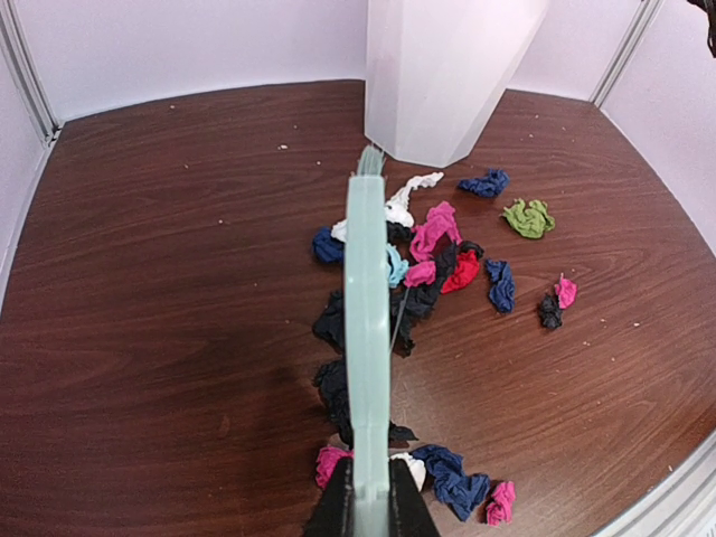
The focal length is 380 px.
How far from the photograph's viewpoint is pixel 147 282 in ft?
1.08

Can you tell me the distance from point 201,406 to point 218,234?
7.07 inches

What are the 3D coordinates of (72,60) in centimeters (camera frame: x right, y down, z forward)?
(-46.2, -34.2, 39.3)

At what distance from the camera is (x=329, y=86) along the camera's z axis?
0.56 m

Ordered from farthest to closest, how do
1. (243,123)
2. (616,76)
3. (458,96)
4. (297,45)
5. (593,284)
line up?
(616,76)
(297,45)
(243,123)
(593,284)
(458,96)

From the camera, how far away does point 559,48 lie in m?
0.63

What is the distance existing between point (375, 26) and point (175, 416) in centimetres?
43.8

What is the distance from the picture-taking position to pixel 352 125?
503 mm

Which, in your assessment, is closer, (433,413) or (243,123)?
(433,413)

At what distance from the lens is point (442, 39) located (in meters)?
0.32

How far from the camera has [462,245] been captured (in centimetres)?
40.0

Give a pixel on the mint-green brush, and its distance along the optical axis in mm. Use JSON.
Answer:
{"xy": [365, 336], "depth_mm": 83}

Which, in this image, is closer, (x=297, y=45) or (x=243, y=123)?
(x=243, y=123)

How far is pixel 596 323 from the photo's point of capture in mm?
383

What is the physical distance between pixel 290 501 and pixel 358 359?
0.23m

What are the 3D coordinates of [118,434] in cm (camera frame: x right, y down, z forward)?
(-20.9, 12.9, 25.0)

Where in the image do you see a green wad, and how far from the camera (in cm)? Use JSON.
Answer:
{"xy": [527, 217], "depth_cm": 44.0}

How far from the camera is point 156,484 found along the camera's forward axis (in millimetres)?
236

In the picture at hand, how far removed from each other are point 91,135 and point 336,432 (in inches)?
21.21
